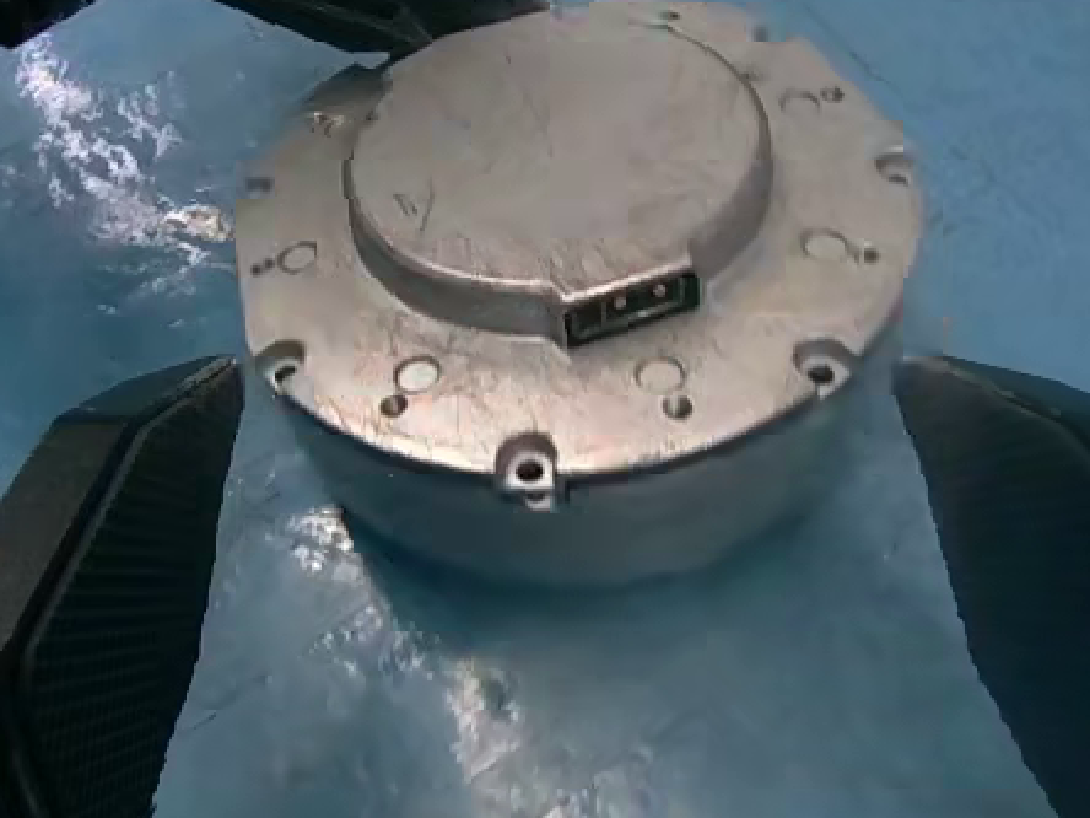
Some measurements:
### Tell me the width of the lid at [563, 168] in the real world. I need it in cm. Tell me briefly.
roughly 8.1 cm

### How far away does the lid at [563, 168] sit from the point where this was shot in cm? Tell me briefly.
The lid at [563, 168] sits about 12.3 cm away.

